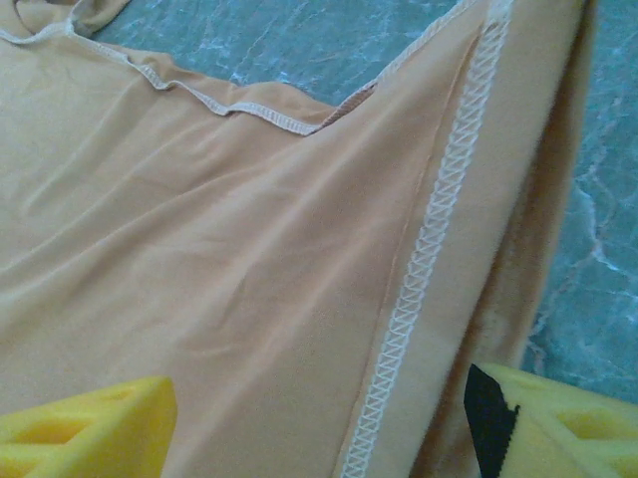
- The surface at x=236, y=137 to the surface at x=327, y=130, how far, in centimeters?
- approx. 5.8 centimeters
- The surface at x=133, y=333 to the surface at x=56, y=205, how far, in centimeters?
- approx. 10.4 centimeters
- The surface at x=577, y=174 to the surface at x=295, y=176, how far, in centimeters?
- approx. 13.1 centimeters
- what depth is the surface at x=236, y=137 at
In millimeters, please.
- approx. 226 millimeters
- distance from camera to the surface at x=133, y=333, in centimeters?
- approx. 18.5 centimeters
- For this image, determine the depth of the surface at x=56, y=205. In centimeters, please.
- approx. 23.1 centimeters
